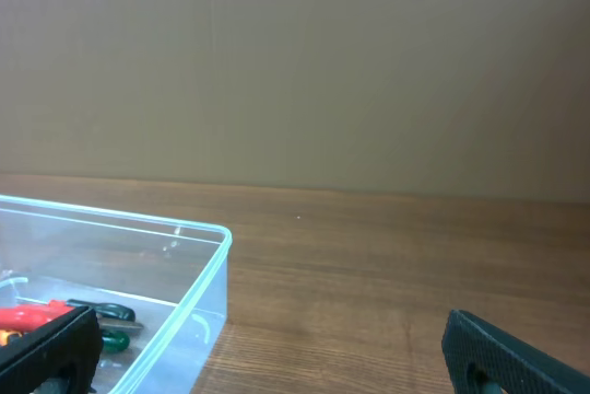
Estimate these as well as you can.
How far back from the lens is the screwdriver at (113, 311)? 34.5 cm
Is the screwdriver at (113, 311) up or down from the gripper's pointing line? down
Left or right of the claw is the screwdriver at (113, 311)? left
